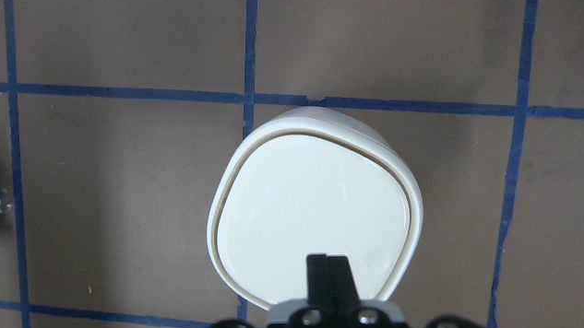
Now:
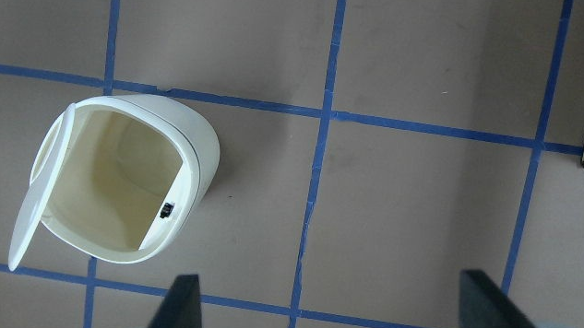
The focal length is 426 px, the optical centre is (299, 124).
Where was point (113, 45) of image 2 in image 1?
[253, 52]
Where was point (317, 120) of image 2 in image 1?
[510, 119]
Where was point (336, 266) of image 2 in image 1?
[540, 297]
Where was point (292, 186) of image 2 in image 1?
[480, 204]
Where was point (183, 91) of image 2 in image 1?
[339, 99]
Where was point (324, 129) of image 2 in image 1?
[519, 130]
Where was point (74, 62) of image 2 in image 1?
[207, 77]
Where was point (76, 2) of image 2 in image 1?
[205, 5]
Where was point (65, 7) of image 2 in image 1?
[193, 13]
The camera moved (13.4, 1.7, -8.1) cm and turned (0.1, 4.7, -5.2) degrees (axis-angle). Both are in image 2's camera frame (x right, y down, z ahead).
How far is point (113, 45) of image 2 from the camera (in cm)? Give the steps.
Same point in image 1: (253, 52)
Lens distortion: small
With the camera's turn undone = (253, 52) rotated by (-0.1, -4.7, 5.2) degrees = (224, 46)
Parallax in x = 224 - 113 = 111 px
Pixels from centre = 224 - 299 = -75 px
Depth = (focal length × move right - pixels from centre × move ahead) / parallax = (426 × 13.4 - (-75) × (-8.1)) / 111 = (5708.4 - 607.5) / 111 = 5100.9 / 111 = 46.0 cm
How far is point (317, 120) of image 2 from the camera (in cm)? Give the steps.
Same point in image 1: (510, 119)
Lens distortion: small
With the camera's turn undone = (510, 119) rotated by (-0.1, -4.7, 5.2) degrees = (468, 137)
Parallax in x = 468 - 317 = 151 px
Pixels from centre = 468 - 299 = 169 px
Depth = (focal length × move right - pixels from centre × move ahead) / parallax = (426 × 13.4 - 169 × (-8.1)) / 151 = (5708.4 - (-1368.9)) / 151 = 7077.3 / 151 = 46.9 cm
